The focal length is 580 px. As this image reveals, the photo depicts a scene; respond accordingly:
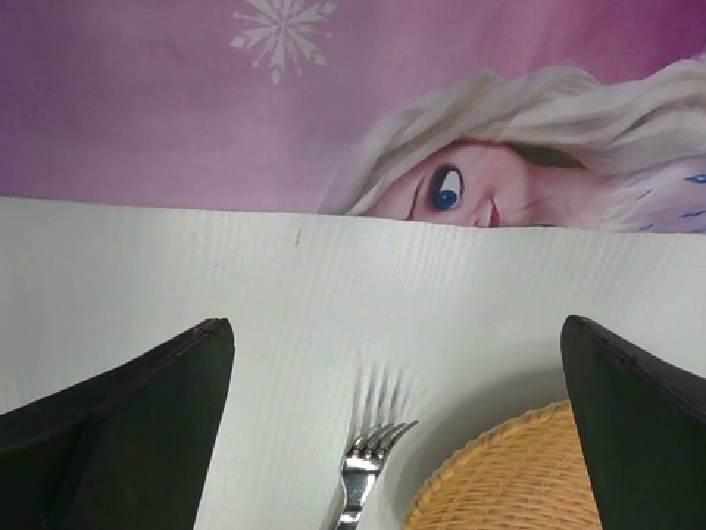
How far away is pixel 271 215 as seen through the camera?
22.0cm

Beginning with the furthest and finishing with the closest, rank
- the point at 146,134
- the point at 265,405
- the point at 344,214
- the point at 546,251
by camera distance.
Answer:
the point at 265,405 > the point at 546,251 > the point at 344,214 > the point at 146,134

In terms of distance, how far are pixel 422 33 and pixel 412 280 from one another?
0.334 ft

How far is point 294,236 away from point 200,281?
0.135 ft

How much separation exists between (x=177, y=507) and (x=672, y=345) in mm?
279

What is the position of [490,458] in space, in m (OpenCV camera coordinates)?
(0.074, 0.104, 0.306)

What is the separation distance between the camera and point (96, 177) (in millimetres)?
200

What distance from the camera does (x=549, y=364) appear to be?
0.290 m

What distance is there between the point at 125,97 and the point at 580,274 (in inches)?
7.99

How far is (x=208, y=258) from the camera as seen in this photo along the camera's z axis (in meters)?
0.224

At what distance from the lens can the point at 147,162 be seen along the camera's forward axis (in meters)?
0.200

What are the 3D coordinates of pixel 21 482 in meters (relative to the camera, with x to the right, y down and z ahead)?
(-0.039, 0.026, 0.071)

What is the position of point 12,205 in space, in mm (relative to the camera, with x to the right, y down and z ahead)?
(-115, -20, 201)

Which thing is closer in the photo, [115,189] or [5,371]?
[115,189]

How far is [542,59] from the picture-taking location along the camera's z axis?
0.203 meters

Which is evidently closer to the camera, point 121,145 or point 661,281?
point 121,145

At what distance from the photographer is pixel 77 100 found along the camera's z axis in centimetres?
18.6

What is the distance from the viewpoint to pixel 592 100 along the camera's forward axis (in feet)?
0.705

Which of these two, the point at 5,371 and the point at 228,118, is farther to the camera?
the point at 5,371

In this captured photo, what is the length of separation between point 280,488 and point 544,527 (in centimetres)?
17.9

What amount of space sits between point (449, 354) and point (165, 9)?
7.32 inches

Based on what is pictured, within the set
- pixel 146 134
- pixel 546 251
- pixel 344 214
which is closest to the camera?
pixel 146 134

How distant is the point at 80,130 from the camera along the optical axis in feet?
0.625
